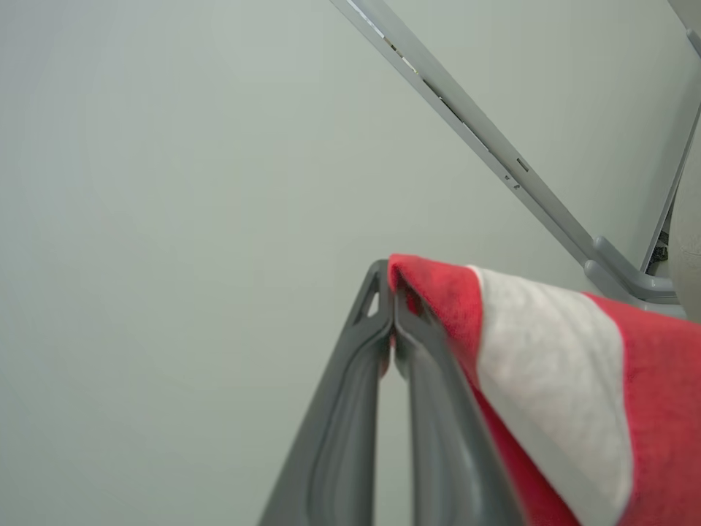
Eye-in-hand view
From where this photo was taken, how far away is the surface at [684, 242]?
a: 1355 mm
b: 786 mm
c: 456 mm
c
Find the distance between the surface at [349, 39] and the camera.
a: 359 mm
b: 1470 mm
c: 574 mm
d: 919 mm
c
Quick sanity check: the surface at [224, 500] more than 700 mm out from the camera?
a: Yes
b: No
b
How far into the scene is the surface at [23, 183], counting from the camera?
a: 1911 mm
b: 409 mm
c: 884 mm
b
